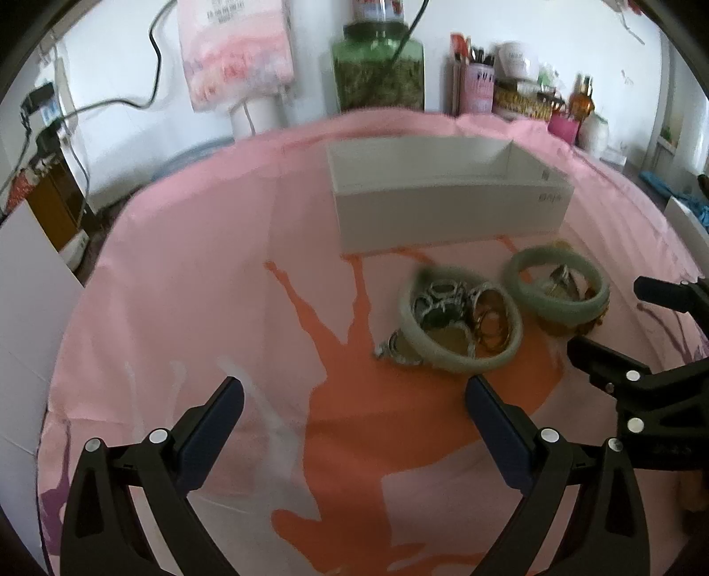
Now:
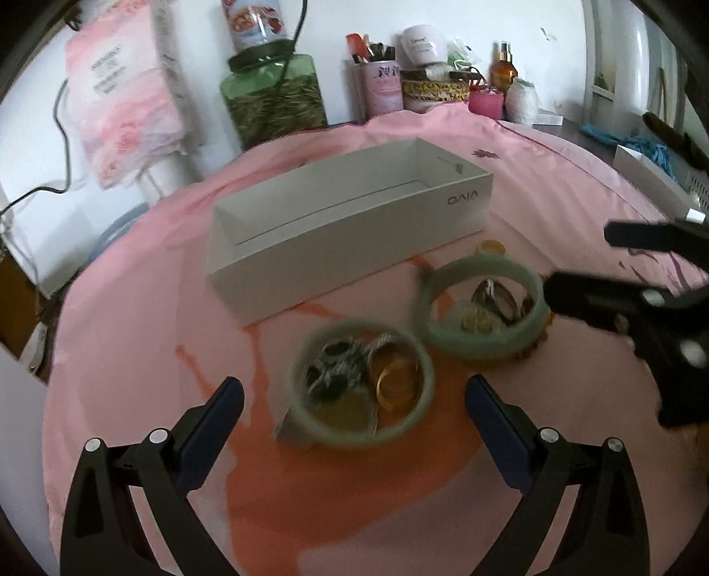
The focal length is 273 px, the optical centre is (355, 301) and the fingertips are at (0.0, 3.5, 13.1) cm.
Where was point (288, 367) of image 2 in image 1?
[405, 292]
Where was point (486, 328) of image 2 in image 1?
[561, 300]
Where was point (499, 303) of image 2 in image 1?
[569, 286]
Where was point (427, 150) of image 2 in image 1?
[518, 154]
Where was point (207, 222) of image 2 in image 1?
[303, 163]
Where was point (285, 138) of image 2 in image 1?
[389, 109]
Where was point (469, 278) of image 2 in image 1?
[545, 264]
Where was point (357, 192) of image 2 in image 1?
[453, 173]
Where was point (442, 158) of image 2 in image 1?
[531, 164]
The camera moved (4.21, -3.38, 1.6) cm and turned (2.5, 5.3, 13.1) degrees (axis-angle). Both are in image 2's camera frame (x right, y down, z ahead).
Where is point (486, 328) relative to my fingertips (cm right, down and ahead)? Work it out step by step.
Same point in image 1: (561, 300)
Lens distortion: too large to triangulate
Estimated depth: about 12.0 cm
Right of the camera: about 6.3 cm
Down from the camera: about 1.3 cm
Offset = (right, down, depth) - fingertips = (6.3, 1.3, 12.0) - (0.0, 3.5, 13.1) = (6.3, -2.2, -1.1) cm
Between the fingers? no
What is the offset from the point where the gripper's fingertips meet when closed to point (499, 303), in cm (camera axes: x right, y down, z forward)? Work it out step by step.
Same point in image 1: (569, 286)
Lens distortion: too large to triangulate
Estimated depth: about 12.9 cm
Right of the camera: about 7.5 cm
Down from the camera: about 0.1 cm
Offset = (right, down, depth) - fingertips = (7.5, 0.1, 12.9) - (0.0, 3.5, 13.1) = (7.5, -3.4, -0.2) cm
Between the fingers? no
